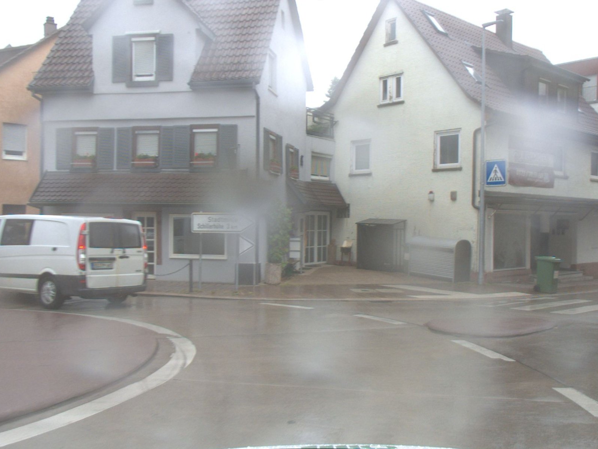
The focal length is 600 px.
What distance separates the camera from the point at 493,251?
795 inches

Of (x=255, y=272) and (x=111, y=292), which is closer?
(x=111, y=292)

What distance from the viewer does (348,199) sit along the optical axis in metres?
25.0

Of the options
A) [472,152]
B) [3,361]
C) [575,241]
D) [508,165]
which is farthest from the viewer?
[575,241]

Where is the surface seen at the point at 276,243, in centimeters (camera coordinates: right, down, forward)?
(-72, 58, 1894)

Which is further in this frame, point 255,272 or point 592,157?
point 592,157

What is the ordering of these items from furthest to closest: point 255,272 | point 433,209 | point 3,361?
point 433,209 → point 255,272 → point 3,361

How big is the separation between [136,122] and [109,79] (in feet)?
5.09

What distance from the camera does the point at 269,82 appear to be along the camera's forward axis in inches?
735

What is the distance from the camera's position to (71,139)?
62.5 feet

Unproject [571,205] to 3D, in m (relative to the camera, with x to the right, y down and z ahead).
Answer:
(10.98, -0.72, 24.04)

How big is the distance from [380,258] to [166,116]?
30.4 ft

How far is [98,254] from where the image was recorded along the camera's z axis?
11952mm

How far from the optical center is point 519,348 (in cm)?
837

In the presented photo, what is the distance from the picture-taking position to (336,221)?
25.5 meters

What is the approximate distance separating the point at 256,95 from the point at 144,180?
4.13 metres

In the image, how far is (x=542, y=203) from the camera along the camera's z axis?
21.9 metres

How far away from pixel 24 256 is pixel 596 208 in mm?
22492

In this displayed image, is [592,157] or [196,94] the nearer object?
[196,94]

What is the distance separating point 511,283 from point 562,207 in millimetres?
5591

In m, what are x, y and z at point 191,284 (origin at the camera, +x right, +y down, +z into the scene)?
(-2.83, 1.51, 16.02)

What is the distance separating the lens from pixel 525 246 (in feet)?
71.4

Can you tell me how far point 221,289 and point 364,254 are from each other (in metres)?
7.13
